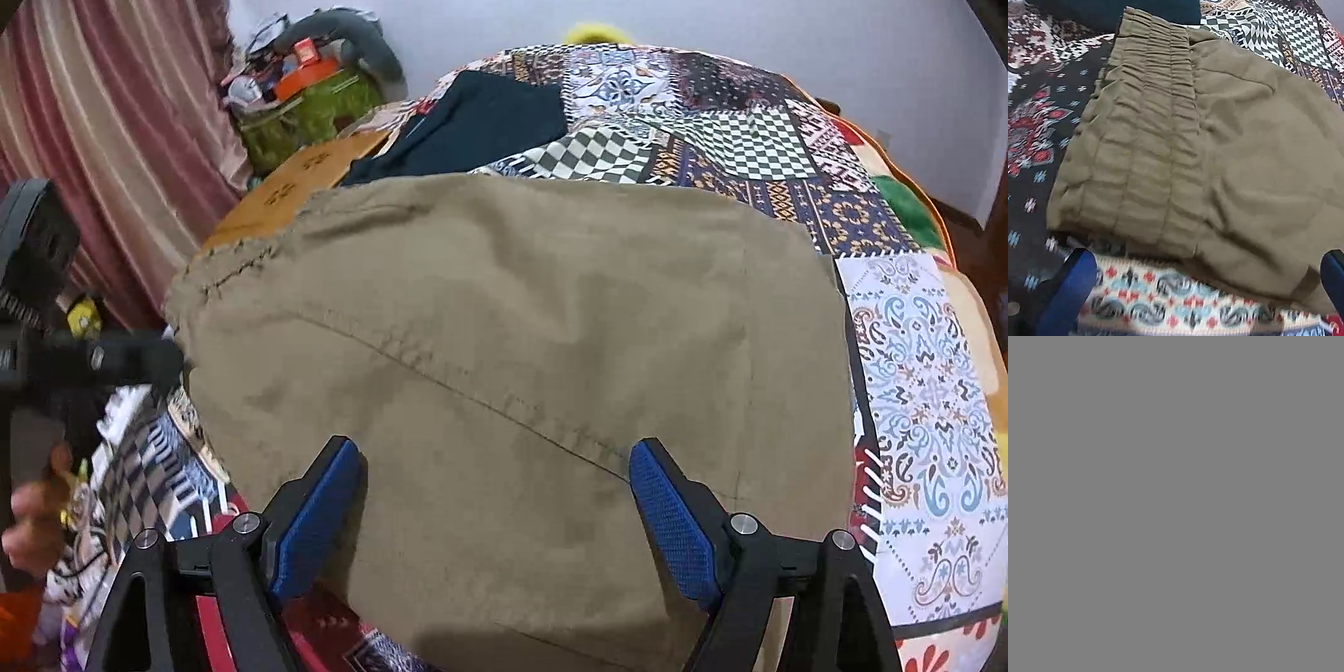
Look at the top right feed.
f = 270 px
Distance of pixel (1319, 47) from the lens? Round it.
53 cm from the camera.
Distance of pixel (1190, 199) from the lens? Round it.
11 cm from the camera.
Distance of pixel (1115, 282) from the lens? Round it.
10 cm from the camera.
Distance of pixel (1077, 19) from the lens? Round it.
29 cm from the camera.
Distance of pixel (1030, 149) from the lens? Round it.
14 cm from the camera.
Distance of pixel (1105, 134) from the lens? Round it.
11 cm from the camera.
